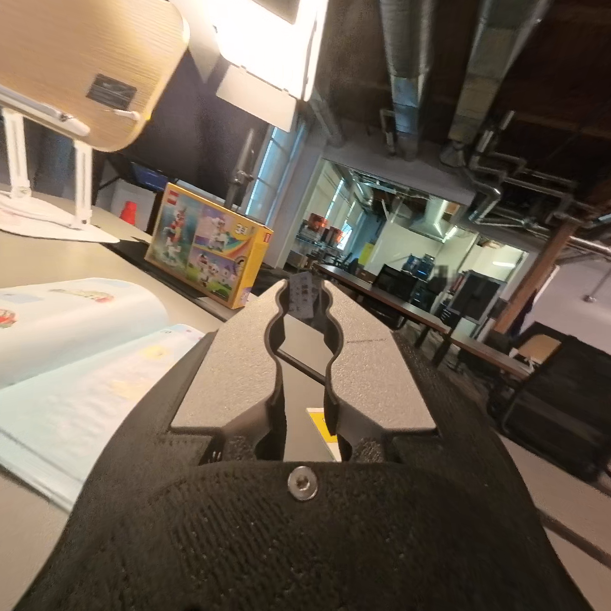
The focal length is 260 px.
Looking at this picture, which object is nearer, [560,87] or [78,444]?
[78,444]

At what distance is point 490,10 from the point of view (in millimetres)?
1814

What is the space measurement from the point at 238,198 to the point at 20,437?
2295 mm

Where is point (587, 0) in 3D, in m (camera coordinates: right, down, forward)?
(2.011, -2.177, 1.827)

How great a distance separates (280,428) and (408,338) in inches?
186.78

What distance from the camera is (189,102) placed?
59.44 inches

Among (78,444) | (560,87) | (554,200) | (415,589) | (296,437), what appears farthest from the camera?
(554,200)

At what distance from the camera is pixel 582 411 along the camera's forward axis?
1.378 metres

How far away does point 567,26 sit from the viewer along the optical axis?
2169 mm

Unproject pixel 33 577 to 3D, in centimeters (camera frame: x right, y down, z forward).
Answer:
(-10.3, 10.2, 9.7)

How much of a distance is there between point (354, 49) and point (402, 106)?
2.926 feet

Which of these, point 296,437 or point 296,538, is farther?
point 296,437

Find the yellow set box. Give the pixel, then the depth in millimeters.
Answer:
(208,258), 417 millimeters

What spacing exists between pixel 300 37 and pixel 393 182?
485.6 cm

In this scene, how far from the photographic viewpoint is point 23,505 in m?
0.113

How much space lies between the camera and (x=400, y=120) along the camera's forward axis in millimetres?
3374

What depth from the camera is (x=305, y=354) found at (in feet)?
1.245

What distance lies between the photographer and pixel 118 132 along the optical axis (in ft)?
1.175
